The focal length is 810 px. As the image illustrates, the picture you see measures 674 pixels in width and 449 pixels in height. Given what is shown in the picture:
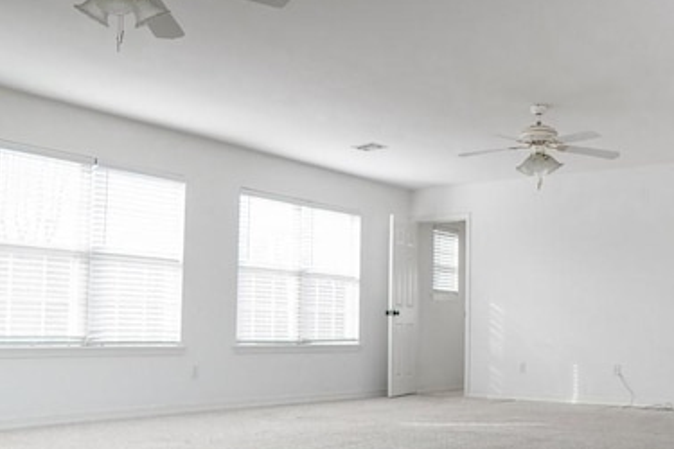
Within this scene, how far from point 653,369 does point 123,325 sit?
5.17m

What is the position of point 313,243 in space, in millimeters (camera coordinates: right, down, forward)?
(-246, 212, 9001)

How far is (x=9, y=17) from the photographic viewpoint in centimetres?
503

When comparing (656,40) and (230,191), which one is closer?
(656,40)

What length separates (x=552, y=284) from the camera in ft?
29.2

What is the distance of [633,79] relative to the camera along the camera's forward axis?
560 cm

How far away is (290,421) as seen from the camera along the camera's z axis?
22.1 feet

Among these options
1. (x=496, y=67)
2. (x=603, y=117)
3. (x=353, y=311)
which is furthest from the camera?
(x=353, y=311)

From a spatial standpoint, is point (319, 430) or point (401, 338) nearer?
point (319, 430)

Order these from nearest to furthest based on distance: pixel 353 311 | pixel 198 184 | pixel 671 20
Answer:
pixel 671 20 < pixel 198 184 < pixel 353 311

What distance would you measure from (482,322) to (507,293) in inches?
18.7

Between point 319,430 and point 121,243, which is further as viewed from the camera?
point 121,243

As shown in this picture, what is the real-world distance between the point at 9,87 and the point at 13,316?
172 centimetres

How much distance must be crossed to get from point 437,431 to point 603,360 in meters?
3.22

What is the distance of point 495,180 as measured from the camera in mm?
9431

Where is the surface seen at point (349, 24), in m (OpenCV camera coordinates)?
(0.08, -1.16, 4.86)

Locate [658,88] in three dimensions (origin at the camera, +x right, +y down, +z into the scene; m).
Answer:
(2.33, -0.99, 5.77)

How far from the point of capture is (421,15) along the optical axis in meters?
4.66

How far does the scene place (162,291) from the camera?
747 centimetres

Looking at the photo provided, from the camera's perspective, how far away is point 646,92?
586cm

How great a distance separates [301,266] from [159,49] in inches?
148

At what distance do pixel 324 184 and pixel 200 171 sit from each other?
1691 millimetres

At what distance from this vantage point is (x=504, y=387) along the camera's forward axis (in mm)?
9112
